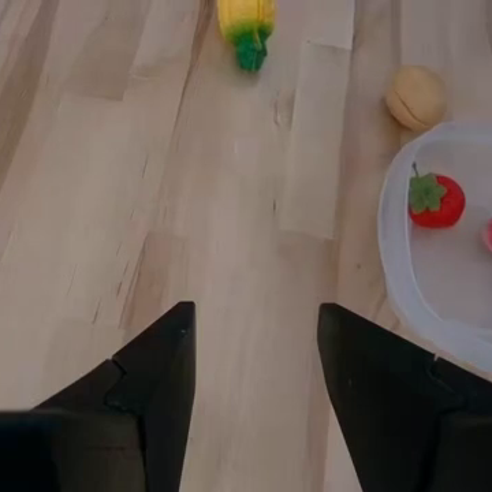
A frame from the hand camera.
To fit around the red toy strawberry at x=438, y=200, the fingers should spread 0.040 metres.
